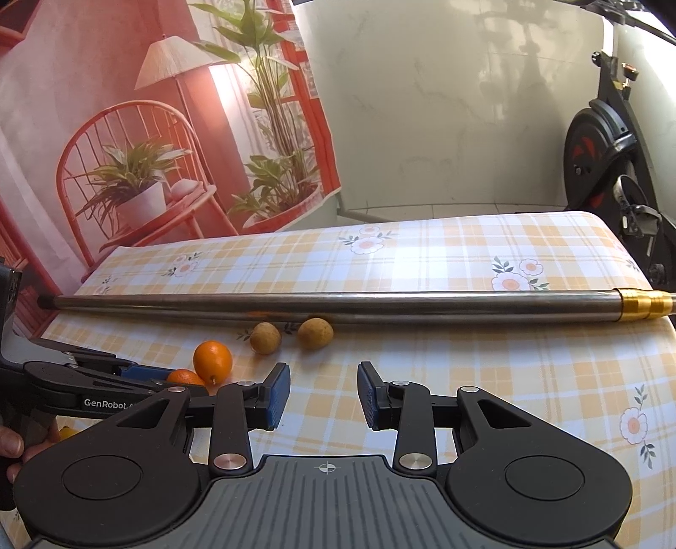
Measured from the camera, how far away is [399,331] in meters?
0.259

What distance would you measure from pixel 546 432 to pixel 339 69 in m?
1.294

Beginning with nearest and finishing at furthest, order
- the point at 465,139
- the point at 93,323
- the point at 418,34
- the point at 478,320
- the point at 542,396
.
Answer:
1. the point at 542,396
2. the point at 478,320
3. the point at 93,323
4. the point at 418,34
5. the point at 465,139

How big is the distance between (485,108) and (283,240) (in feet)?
3.557

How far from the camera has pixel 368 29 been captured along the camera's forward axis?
2.796 ft

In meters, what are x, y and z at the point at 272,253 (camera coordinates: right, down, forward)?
(-0.067, -0.055, 0.405)

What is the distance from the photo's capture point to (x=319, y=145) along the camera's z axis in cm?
105.0

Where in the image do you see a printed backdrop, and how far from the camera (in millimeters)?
(148,126), 628 millimeters

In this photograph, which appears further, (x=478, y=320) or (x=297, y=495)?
(x=478, y=320)

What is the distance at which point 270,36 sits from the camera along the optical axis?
0.740m

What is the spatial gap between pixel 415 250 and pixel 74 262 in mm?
783

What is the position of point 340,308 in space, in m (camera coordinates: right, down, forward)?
(0.013, 0.011, 0.266)

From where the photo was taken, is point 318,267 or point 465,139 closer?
point 318,267

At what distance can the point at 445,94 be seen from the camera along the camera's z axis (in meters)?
0.968

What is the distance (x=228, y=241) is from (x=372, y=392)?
41.8 cm

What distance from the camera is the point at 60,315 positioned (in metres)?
0.455

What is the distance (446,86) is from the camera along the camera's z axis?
37.16 inches

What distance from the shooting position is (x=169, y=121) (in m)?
0.665
